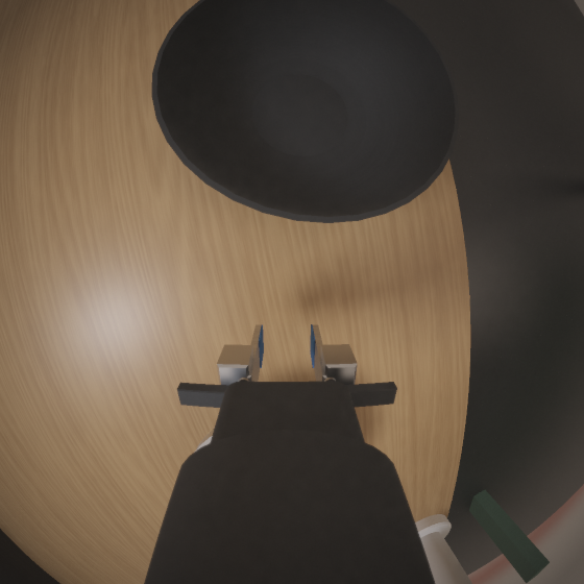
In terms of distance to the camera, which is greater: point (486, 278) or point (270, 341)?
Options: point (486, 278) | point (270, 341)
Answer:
point (486, 278)
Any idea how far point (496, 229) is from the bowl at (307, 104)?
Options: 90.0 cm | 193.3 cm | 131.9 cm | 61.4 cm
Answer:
131.9 cm
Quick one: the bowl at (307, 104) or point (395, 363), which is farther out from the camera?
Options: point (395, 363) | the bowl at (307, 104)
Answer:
point (395, 363)
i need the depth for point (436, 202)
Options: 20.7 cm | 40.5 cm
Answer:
20.7 cm
